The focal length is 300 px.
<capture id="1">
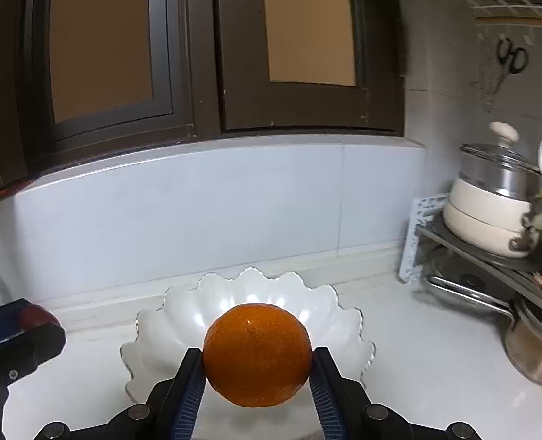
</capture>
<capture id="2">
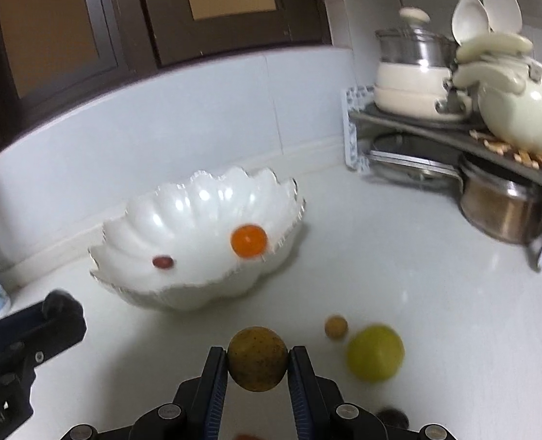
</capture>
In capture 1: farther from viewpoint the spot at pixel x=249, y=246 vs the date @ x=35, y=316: the spot at pixel x=249, y=246
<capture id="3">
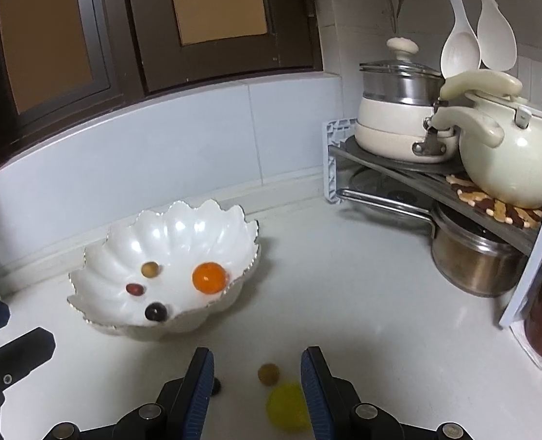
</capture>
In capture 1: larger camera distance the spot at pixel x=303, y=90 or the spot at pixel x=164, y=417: the spot at pixel x=303, y=90
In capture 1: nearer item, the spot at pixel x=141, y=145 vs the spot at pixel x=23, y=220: the spot at pixel x=23, y=220
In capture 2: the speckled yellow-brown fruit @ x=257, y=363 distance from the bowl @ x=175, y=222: 393 millimeters
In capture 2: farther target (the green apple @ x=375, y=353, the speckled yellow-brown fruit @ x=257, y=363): the green apple
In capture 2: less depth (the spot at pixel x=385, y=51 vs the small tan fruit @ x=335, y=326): the small tan fruit @ x=335, y=326
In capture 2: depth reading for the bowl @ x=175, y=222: 463 millimeters
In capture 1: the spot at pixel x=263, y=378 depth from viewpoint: 95 millimeters
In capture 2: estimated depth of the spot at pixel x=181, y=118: 469 millimeters
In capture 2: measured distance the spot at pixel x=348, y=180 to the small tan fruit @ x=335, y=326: 349 millimeters
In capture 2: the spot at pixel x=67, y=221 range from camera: 450 millimeters
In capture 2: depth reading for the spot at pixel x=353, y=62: 536 millimeters
